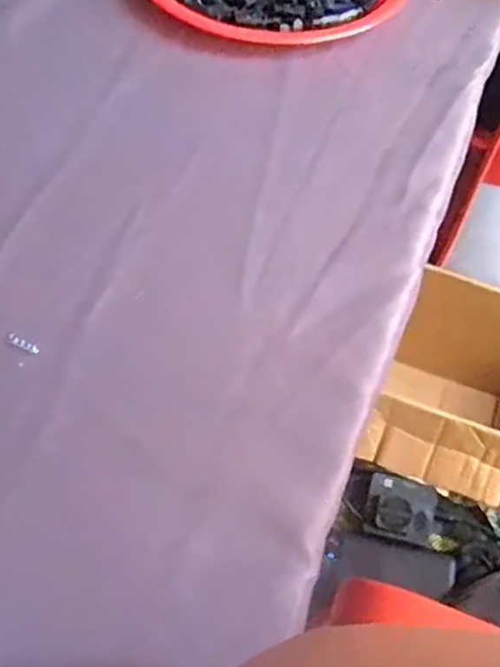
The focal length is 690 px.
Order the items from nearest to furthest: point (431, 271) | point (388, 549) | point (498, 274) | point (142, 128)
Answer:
1. point (142, 128)
2. point (388, 549)
3. point (431, 271)
4. point (498, 274)

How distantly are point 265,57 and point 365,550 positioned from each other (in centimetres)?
52.5

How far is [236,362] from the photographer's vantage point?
0.444m

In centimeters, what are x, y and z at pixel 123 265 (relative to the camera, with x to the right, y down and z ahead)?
(-8.7, -4.7, 48.2)

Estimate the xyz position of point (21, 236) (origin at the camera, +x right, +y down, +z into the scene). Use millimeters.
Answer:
(-159, -68, 491)

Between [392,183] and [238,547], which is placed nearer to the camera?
[238,547]

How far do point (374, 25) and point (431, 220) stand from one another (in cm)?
22.7

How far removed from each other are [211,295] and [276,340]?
56mm

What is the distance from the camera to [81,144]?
53.5 cm

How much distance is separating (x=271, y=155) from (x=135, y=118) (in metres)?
0.110

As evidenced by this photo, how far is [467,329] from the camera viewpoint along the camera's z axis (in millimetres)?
942

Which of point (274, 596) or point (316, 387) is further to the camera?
point (316, 387)

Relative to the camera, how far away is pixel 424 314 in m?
0.960

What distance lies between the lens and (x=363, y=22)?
629 millimetres

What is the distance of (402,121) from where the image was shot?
0.568 meters

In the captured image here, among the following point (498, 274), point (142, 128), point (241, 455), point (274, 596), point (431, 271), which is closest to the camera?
point (274, 596)

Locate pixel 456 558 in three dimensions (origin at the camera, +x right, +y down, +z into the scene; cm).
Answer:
(23.4, 25.5, 76.7)

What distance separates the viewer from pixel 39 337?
0.447 metres

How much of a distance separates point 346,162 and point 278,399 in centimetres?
21.6

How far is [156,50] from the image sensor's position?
585mm

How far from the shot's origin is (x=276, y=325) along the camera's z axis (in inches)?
18.08

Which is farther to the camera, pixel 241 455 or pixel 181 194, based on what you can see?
pixel 181 194

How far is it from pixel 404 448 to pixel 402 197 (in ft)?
1.227
